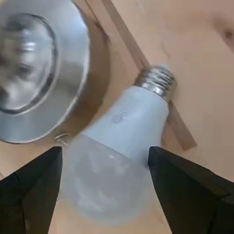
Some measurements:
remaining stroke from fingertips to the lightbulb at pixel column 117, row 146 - 0.007 meters
